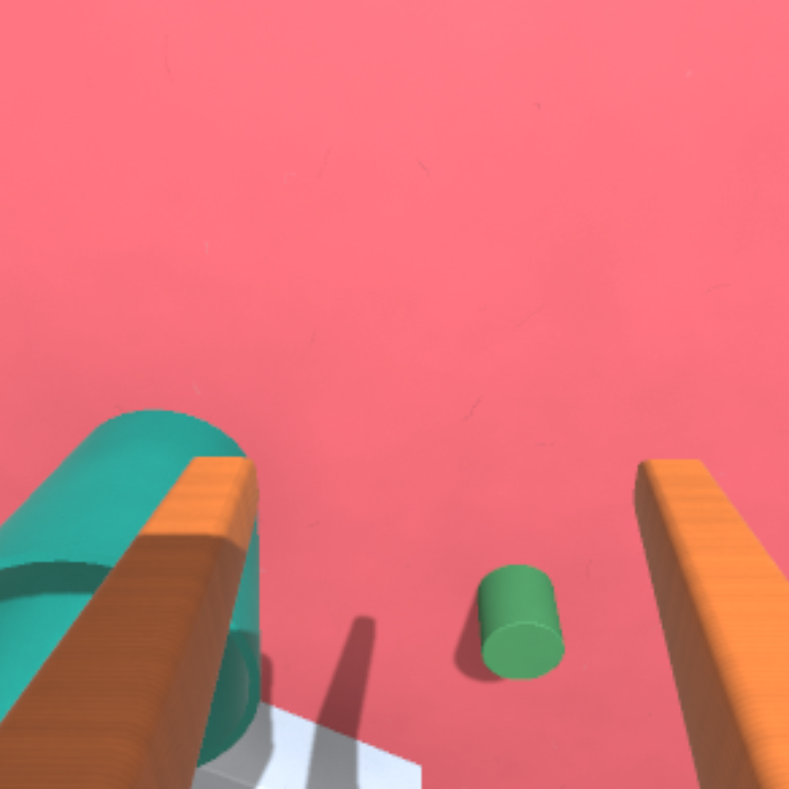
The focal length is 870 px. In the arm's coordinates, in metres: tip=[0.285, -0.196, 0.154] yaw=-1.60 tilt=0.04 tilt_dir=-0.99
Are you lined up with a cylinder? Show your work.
Cylinder: pixel (520, 622)
Spot straight below the gripper: (428, 123)
Error right in the image ≈ 0.030 m
Error up in the image ≈ -0.162 m
Image right, in the arm's axes = (cos(yaw), sin(yaw)) = (cos(-1.60), sin(-1.60)) = (-0.029, -1.000)
Image up, in the arm's axes = (-sin(yaw), cos(yaw)) = (1.000, -0.029)
Move = error right × image right + error up × image up = 0.030 × (-0.029, -1.000) + (-0.162) × (1.000, -0.029) = (-0.163, -0.025) m
Goal = tip + move = (0.285, -0.196) + (-0.163, -0.025) = (0.122, -0.221) m
Length of the move = √((-0.163)² + (-0.025)²) = 0.165 m
Lined up (within 0.02 m)? 0.165 ≥ 0.02, so no
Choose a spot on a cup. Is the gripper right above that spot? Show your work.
Cup: pixel (41, 601)
Spot straight below the gripper: (428, 123)
Error right in the image ≈ -0.121 m
Error up in the image ≈ -0.137 m
Image right, in the arm's axes = (cos(yaw), sin(yaw)) = (cos(-1.60), sin(-1.60)) = (-0.029, -1.000)
Image up, in the arm's axes = (-sin(yaw), cos(yaw)) = (1.000, -0.029)
Move = error right × image right + error up × image up = -0.121 × (-0.029, -1.000) + (-0.137) × (1.000, -0.029) = (-0.133, 0.125) m
Goal = tip + move = (0.285, -0.196) + (-0.133, 0.125) = (0.152, -0.071) m
Length of the move = √((-0.133)² + 0.125²) = 0.183 m
Lined up (within 0.02 m)? 0.183 ≥ 0.02, so no
